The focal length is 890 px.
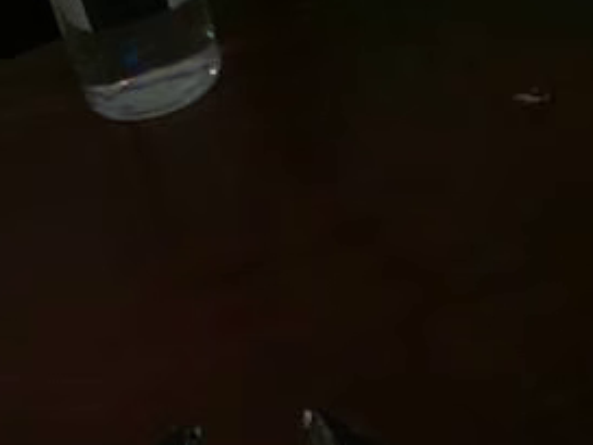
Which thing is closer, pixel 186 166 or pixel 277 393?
pixel 277 393

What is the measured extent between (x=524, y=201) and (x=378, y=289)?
6.4cm

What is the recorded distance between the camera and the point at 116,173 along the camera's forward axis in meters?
0.41

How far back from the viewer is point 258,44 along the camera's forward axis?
476mm

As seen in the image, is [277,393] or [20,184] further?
[20,184]

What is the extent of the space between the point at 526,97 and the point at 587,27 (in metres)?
0.06

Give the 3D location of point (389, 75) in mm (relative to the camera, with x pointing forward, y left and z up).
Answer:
(424, -40, 65)

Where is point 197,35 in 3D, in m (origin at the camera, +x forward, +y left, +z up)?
(0.431, 0.048, 0.087)

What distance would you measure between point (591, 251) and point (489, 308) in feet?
0.13

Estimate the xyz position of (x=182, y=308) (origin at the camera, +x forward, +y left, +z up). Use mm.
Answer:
(323, 42, -32)

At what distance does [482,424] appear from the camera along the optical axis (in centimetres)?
25.7

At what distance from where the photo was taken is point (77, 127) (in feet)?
1.48

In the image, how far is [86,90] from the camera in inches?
17.32

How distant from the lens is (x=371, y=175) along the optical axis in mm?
364

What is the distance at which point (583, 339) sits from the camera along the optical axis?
276 mm

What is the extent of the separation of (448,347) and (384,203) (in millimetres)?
81

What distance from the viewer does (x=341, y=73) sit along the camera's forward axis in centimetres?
43.6

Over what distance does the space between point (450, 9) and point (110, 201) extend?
7.54 inches

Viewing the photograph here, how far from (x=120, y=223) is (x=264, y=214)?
0.06 meters

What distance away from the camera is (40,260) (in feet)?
1.20
